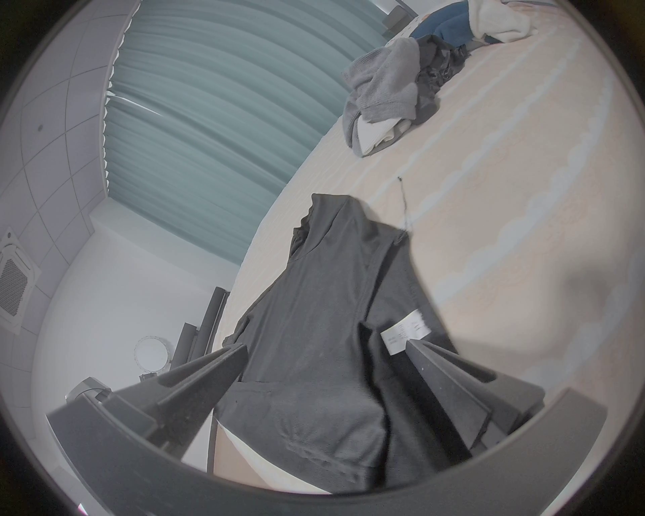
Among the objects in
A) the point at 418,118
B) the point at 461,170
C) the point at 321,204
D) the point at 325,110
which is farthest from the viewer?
the point at 325,110

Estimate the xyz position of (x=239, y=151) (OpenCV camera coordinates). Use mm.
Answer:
(-747, -964, 1329)

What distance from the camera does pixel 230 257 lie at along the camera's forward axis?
2476mm

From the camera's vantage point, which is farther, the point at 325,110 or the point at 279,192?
the point at 279,192

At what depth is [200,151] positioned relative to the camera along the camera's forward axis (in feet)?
4.209

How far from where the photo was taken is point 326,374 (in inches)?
5.74

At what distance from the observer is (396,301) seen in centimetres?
13.0

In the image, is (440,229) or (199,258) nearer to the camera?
(440,229)

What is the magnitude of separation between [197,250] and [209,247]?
0.196 m

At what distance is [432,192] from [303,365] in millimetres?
225

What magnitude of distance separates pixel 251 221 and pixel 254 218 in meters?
0.063

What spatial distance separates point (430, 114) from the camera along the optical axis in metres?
0.179

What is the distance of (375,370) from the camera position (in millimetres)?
110

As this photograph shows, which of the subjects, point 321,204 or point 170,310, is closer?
point 321,204

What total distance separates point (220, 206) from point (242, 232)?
1.449 ft

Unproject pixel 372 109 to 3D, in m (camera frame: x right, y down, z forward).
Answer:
(0.074, -0.219, 0.202)

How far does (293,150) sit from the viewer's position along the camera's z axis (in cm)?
134.6

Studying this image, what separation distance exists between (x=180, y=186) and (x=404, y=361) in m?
2.360

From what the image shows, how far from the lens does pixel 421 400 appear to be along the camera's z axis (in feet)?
0.256

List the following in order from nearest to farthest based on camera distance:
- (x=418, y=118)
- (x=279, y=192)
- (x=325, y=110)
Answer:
(x=418, y=118) < (x=325, y=110) < (x=279, y=192)

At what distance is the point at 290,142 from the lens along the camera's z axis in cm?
129.7

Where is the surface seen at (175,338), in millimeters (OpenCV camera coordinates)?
(-1911, 1047, 1722)
